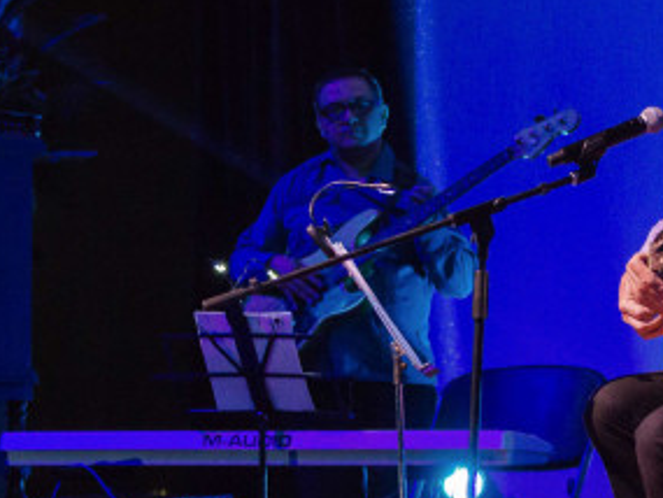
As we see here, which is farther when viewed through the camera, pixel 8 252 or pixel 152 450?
pixel 8 252

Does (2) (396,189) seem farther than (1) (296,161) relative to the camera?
No

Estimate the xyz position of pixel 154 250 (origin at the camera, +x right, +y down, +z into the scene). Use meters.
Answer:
(-0.70, 0.00, 13.78)

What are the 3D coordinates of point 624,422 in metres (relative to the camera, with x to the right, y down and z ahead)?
(0.59, 0.35, 7.05)

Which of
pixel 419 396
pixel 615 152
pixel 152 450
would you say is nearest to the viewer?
pixel 152 450

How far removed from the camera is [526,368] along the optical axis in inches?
430

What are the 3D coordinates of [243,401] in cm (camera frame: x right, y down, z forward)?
(-21, 35, 810)

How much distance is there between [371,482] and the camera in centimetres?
987

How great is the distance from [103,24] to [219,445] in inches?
247

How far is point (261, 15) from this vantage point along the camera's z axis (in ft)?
43.1

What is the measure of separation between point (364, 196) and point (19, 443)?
6.14 feet

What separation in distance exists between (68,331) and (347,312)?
13.6 feet

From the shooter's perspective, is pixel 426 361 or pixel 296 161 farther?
pixel 296 161

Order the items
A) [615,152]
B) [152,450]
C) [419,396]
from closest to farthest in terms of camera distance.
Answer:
[152,450], [419,396], [615,152]

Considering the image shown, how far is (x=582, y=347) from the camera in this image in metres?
12.5

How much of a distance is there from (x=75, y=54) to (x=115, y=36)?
0.18m

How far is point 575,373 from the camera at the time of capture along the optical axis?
35.1 ft

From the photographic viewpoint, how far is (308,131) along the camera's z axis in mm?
13017

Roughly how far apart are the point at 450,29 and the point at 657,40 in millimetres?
1099

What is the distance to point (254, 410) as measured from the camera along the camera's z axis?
798 cm

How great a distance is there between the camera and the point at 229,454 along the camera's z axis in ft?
26.0

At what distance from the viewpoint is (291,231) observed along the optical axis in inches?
401

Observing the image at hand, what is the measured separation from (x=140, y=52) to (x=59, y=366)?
1301mm
